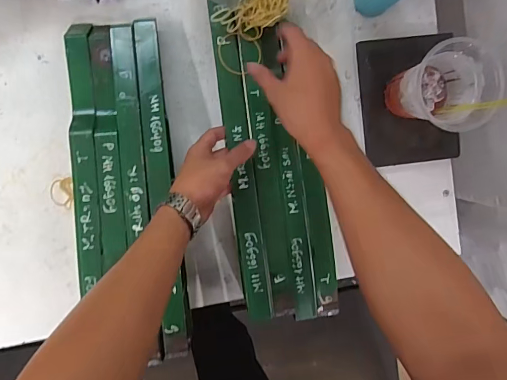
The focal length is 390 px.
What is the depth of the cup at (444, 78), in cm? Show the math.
Endpoints: (386, 85), (504, 85)
Physical size ≈ 16.5 cm
Size in pixels = 504 − 386 = 118 px
Distance from the camera = focal length × physical size ÷ size in pixels = 390 × 16.5 ÷ 118 = 54.5 cm
